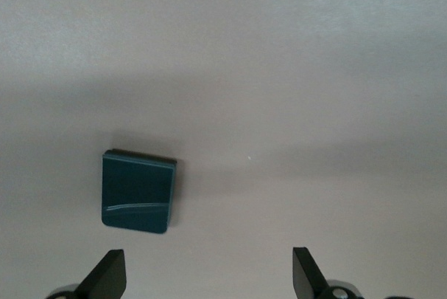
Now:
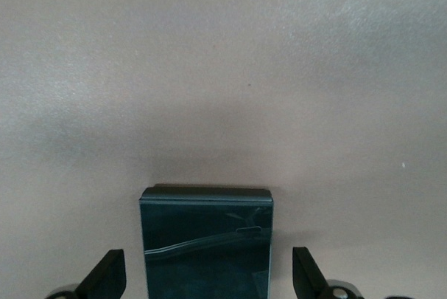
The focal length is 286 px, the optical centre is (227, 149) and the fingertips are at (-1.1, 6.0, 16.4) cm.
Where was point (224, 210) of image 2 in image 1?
[148, 167]
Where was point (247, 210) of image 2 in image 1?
[161, 169]
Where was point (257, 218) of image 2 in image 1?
[165, 174]
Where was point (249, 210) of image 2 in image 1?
[162, 169]
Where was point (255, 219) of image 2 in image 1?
[164, 174]
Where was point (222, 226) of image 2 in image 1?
[146, 175]
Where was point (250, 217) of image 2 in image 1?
[161, 173]
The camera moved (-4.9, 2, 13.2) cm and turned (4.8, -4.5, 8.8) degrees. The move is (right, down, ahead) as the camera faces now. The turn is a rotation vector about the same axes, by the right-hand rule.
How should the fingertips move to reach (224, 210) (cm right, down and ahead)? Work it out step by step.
In image 1: (148, 167)
Lens distortion: small
Corrected for the turn = (148, 167) rotated by (-4.8, 4.5, -8.8) degrees = (176, 201)
Parallax in x = 176 - 224 = -48 px
Pixels from centre = 176 - 227 = -51 px
Depth = (focal length × move right - pixels from centre × move ahead) / parallax = (286 × (-4.9) - (-51) × 13.2) / (-48) = (-1401.4 - (-673.2)) / (-48) = -728.2 / (-48) = 15.2 cm
Right of the camera = (x - centre x) × depth / focal length = (224 - 227) × 15.2 / 286 = -0.2 cm
Down from the camera = (y - centre y) × depth / focal length = (210 - 149) × 15.2 / 286 = 3.2 cm
From the fingertips = (right, down, depth) - fingertips = (-0.2, 3.2, 15.2) - (-1.1, 6.0, 16.4) = (0.9, -2.8, -1.2) cm
Is that point where the fingertips would close? no
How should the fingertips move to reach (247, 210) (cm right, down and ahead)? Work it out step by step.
In image 1: (161, 169)
Lens distortion: small
Corrected for the turn = (161, 169) rotated by (-4.8, 4.5, -8.8) degrees = (189, 201)
Parallax in x = 189 - 247 = -58 px
Pixels from centre = 189 - 227 = -38 px
Depth = (focal length × move right - pixels from centre × move ahead) / parallax = (286 × (-4.9) - (-38) × 13.2) / (-58) = (-1401.4 - (-501.6)) / (-58) = -899.8 / (-58) = 15.5 cm
Right of the camera = (x - centre x) × depth / focal length = (247 - 227) × 15.5 / 286 = 1.1 cm
Down from the camera = (y - centre y) × depth / focal length = (210 - 149) × 15.5 / 286 = 3.3 cm
From the fingertips = (right, down, depth) - fingertips = (1.1, 3.3, 15.5) - (-1.1, 6.0, 16.4) = (2.2, -2.7, -0.9) cm
Is that point where the fingertips would close? no
